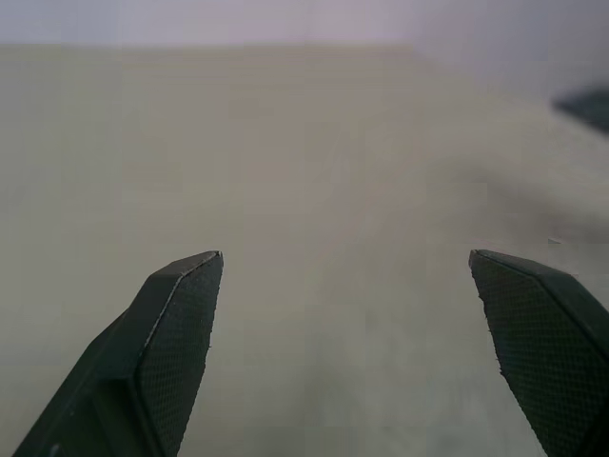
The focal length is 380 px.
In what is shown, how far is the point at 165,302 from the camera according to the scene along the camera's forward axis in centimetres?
6.9

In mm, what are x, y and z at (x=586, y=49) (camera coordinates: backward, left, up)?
(-859, -650, 418)

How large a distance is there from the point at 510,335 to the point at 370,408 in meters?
0.094

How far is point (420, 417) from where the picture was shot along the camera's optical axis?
15.9 centimetres

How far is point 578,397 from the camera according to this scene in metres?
0.063

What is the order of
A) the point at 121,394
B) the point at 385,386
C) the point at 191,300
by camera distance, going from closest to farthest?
the point at 121,394 → the point at 191,300 → the point at 385,386

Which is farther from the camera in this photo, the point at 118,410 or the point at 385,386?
the point at 385,386

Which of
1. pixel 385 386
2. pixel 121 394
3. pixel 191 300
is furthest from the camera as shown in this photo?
pixel 385 386

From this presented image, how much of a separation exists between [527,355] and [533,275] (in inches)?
0.65

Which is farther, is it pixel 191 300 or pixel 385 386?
pixel 385 386

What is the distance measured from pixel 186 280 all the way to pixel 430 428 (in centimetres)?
13.0

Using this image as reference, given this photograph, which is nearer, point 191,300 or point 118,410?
point 118,410

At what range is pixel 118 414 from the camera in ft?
0.190

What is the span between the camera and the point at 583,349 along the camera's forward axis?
0.202 feet

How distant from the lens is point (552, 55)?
0.861 m

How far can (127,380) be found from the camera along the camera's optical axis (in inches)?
2.23

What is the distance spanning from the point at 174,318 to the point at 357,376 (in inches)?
4.75

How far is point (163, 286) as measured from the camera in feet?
0.238

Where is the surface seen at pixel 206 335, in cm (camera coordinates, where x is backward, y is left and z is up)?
(-9.1, 2.4, -2.5)

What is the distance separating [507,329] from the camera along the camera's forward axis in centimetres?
8.5

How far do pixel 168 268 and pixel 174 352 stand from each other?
1.9cm

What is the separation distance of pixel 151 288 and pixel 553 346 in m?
0.076

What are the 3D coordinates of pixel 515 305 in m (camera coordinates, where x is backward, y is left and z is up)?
(-0.082, -0.046, -0.016)
